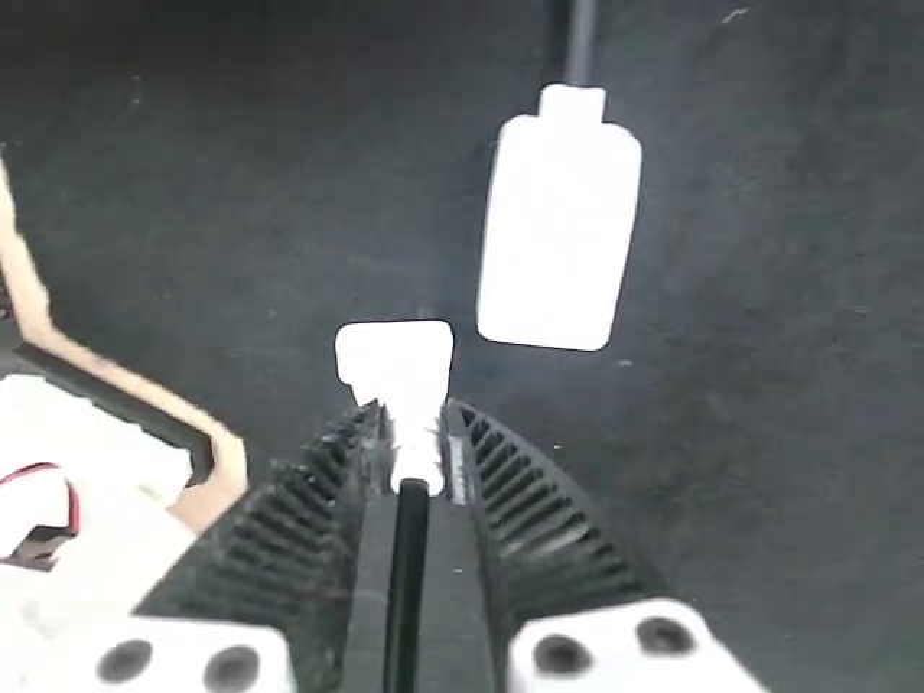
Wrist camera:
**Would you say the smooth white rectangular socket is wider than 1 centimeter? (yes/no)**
yes

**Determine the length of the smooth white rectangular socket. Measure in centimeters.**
5.6 centimeters

